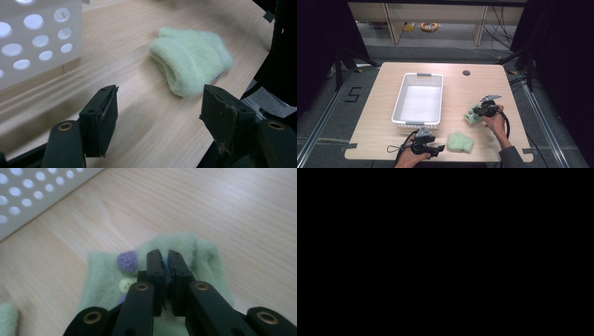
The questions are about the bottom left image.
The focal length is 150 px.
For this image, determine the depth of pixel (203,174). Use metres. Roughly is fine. About 0.21 metres.
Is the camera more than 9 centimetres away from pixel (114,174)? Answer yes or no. Yes.
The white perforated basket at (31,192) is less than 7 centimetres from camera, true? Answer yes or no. No.
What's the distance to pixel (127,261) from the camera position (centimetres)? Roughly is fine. About 13 centimetres.
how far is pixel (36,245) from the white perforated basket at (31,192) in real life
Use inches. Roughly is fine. About 2 inches.
